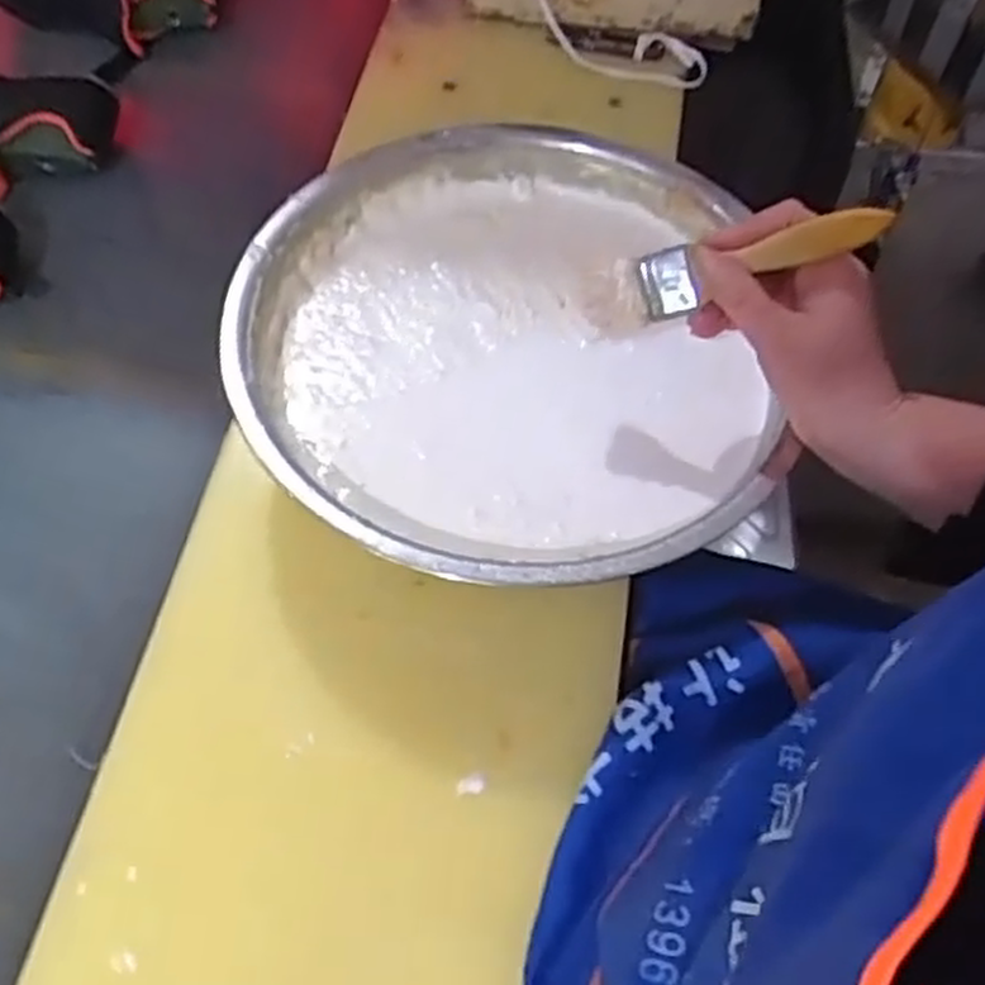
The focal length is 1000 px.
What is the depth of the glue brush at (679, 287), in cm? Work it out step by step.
Edges: (588, 308), (895, 215)
True span across the view ≈ 16.4 cm
Apparent span = √((895 - 588)² + (308 - 215)²) = 321 px
Depth = focal length · true span / apparent span = 1000 · 16.4 / 321 = 51.1 cm
